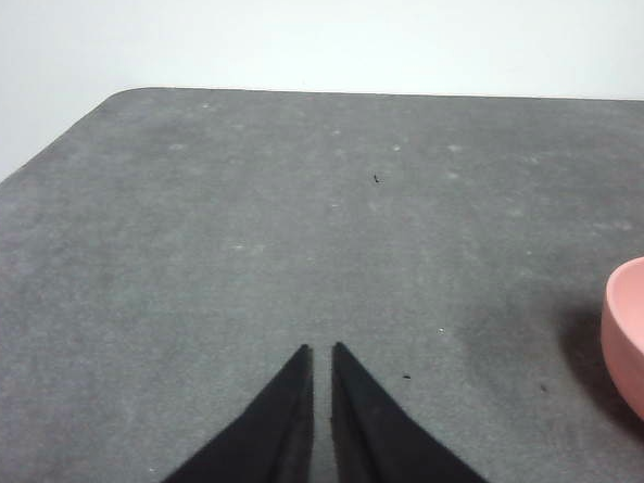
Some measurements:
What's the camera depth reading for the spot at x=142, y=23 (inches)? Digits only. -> 26.1
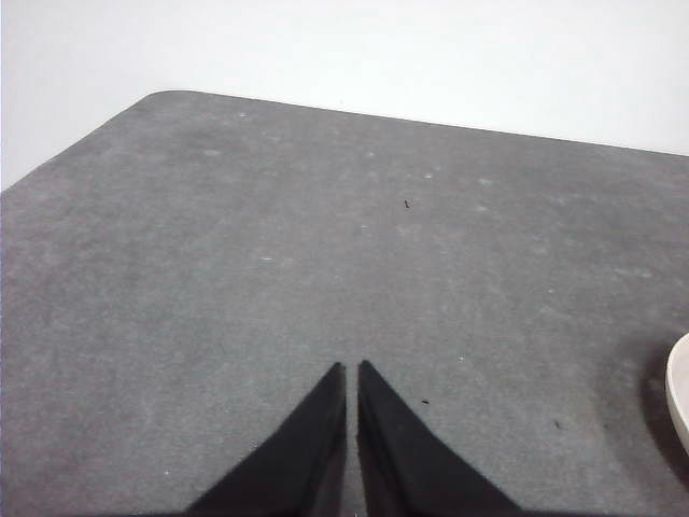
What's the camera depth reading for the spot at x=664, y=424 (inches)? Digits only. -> 11.1
